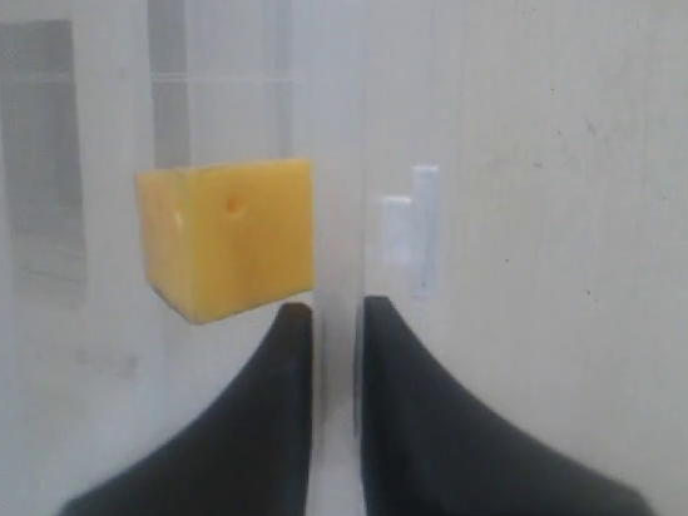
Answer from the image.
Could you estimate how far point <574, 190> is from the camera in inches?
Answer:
~11.7 inches
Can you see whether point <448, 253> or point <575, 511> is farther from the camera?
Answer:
point <448, 253>
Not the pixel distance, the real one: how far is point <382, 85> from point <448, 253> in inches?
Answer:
~3.8 inches
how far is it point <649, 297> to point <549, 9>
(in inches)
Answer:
~5.6 inches
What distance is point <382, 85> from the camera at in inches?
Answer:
~12.8 inches
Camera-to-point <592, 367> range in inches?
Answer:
~12.2 inches
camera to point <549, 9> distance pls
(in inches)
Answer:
~11.3 inches
